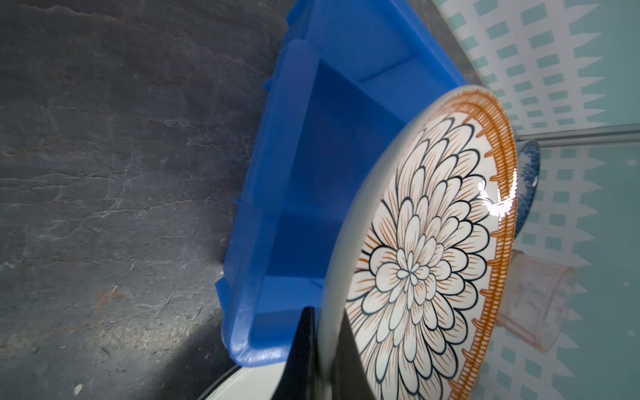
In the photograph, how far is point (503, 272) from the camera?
0.189 m

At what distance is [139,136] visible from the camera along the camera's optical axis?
161 mm

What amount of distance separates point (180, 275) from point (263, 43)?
20.3 centimetres

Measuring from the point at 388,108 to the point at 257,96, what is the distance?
0.174m

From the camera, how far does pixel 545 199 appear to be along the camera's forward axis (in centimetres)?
62.9

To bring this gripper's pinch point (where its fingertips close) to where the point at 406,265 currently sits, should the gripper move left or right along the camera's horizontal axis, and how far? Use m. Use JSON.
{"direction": "right", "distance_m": 0.057}

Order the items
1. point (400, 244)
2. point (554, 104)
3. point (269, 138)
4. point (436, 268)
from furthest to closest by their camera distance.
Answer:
point (554, 104) > point (436, 268) > point (400, 244) > point (269, 138)

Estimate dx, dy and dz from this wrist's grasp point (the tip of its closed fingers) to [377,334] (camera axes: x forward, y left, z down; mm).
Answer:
(47, -34, 32)

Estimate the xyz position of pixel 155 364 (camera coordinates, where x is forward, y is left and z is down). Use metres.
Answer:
(0.176, 0.133, 0.127)

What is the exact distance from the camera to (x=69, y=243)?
5.71 inches

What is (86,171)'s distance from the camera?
0.483 ft

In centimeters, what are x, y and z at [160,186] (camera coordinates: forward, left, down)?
(17.0, 12.5, -0.5)

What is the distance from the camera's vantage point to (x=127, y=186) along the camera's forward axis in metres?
0.160

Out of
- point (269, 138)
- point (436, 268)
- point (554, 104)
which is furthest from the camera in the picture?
point (554, 104)

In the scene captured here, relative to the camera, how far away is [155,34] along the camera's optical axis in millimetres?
162

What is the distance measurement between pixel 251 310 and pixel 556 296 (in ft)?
0.895

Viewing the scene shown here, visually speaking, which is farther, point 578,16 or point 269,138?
point 578,16

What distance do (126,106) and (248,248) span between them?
13.5cm

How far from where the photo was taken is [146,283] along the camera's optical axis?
0.170 meters

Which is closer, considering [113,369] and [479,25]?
[113,369]

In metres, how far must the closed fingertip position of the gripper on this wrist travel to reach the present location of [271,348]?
0.052

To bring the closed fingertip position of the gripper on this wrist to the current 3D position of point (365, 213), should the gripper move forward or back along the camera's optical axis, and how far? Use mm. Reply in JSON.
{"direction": "back", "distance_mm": 24}

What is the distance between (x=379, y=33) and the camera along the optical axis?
0.188 m

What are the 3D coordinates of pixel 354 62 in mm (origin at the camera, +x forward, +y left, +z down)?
(227, -31, -124)

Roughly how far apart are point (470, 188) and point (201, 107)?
22.3cm

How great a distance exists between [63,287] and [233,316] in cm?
12.8

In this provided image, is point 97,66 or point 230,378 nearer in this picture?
point 97,66
